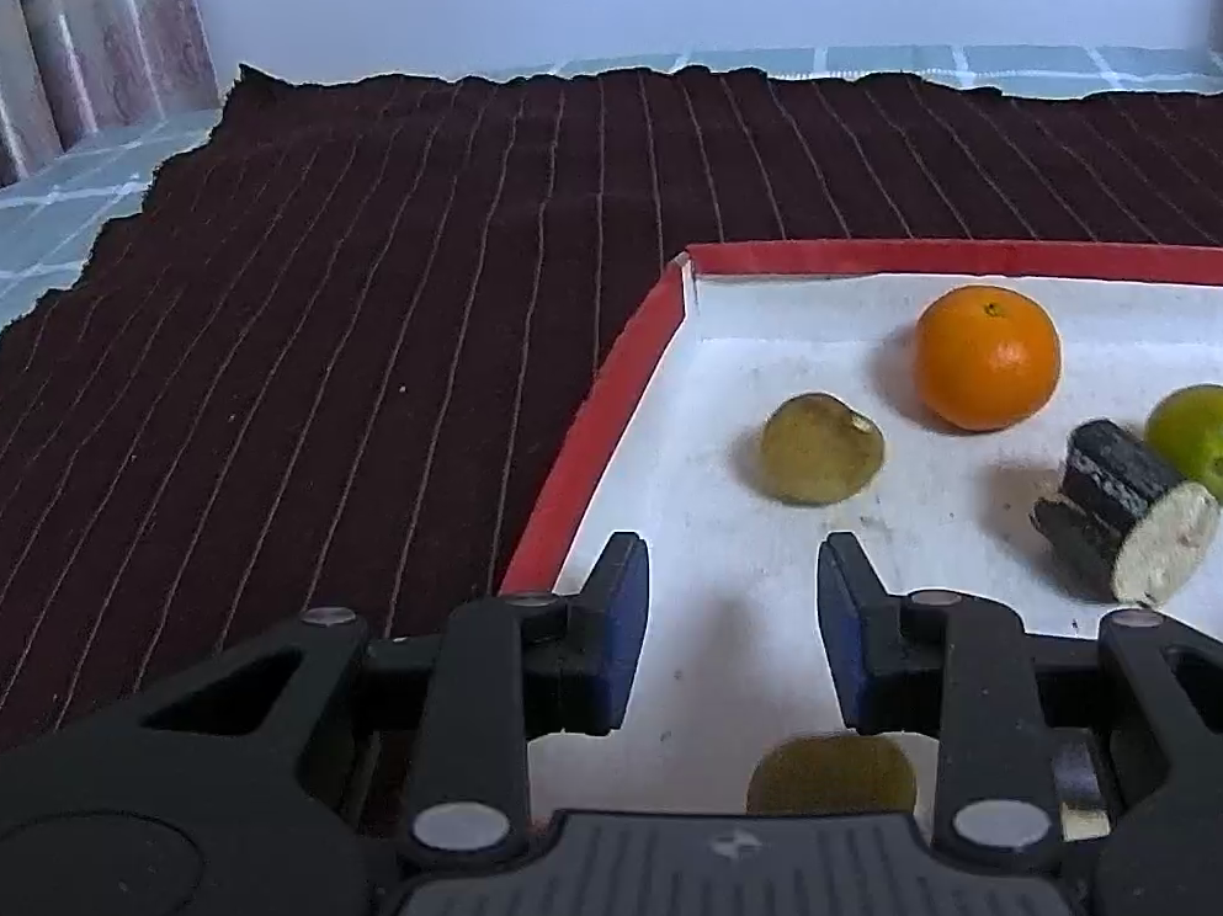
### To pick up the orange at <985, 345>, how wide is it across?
4.0 cm

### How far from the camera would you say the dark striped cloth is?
30.1 cm

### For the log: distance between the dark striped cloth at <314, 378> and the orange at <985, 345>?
22.4 cm

